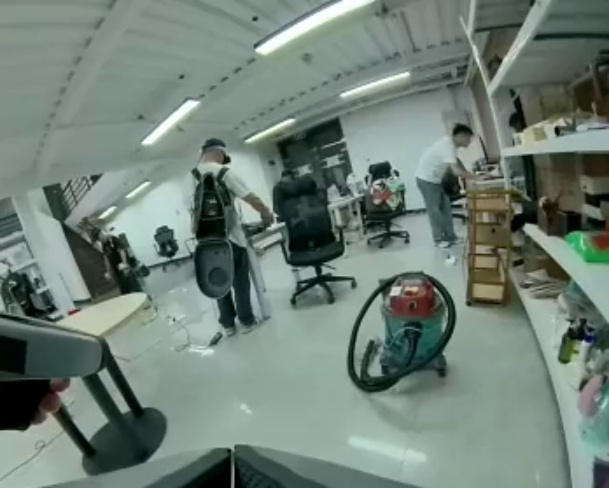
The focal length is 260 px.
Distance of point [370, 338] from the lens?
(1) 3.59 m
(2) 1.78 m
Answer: (2) 1.78 m
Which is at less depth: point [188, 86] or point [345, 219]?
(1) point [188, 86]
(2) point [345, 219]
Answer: (1) point [188, 86]
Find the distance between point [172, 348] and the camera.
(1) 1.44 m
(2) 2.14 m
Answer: (2) 2.14 m
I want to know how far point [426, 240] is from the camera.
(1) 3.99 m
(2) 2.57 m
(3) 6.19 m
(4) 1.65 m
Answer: (1) 3.99 m
